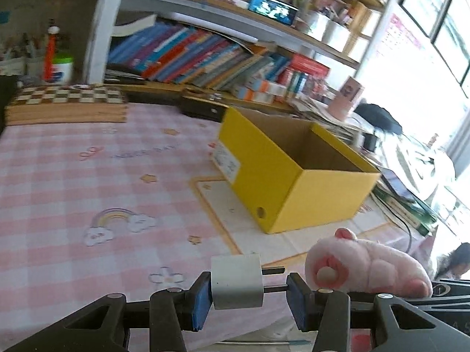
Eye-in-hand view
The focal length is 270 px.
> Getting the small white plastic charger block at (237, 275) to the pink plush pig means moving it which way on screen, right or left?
right
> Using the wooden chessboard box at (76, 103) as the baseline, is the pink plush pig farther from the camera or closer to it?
closer
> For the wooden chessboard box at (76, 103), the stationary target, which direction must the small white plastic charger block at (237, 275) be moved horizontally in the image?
left
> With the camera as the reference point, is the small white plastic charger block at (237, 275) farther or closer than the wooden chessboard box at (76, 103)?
closer
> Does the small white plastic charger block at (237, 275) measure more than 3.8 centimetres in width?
No.
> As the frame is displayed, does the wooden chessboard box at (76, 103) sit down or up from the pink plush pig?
up
